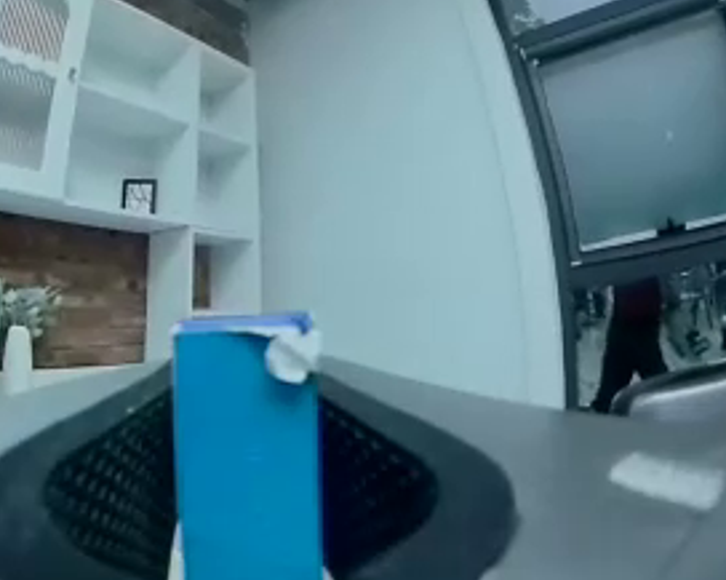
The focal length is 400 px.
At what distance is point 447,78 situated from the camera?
4.428 ft

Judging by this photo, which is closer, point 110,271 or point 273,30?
point 110,271

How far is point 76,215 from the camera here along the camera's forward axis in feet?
2.855

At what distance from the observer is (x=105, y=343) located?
1.140m

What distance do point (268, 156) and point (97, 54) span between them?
2.812 feet

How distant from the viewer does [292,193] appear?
5.323 ft

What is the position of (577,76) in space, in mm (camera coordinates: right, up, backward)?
(870, 735, -1426)

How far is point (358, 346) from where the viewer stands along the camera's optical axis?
150.6 centimetres

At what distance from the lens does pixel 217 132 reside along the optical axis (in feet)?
3.857

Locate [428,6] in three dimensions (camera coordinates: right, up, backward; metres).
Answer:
(0.323, 1.040, -1.355)

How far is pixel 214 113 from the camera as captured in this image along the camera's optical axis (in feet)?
4.595

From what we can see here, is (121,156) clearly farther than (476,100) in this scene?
No

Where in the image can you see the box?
[241, 477]

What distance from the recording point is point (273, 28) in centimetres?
167.2

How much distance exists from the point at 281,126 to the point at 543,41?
3.676ft

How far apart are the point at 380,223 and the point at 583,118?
85.7 centimetres

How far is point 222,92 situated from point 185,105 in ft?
1.117

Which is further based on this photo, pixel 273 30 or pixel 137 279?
pixel 273 30
